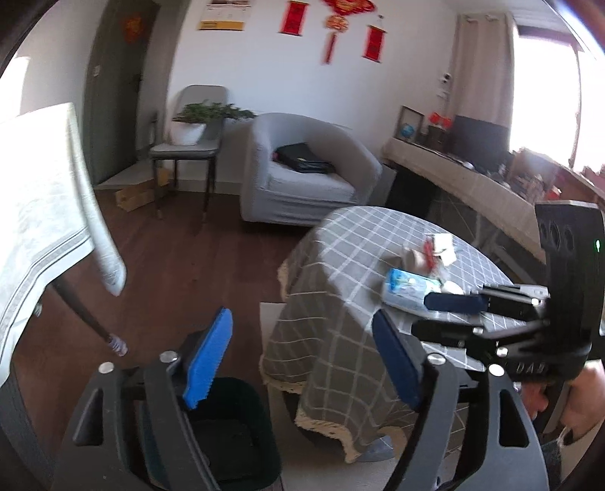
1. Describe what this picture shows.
A gripper with blue pads is held in a living room with a grey armchair, a potted plant on a chair, a cloth-covered round table and red decorations on the wall, while another gripper is held by a hand on the right.
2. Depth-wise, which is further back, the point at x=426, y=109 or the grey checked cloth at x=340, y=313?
The point at x=426, y=109.
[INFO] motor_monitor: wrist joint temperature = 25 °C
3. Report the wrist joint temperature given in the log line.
The wrist joint temperature is 25 °C.
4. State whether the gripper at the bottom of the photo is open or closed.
The gripper is open.
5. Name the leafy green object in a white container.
A potted plant
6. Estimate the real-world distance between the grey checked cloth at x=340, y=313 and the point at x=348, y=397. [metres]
0.11 m.
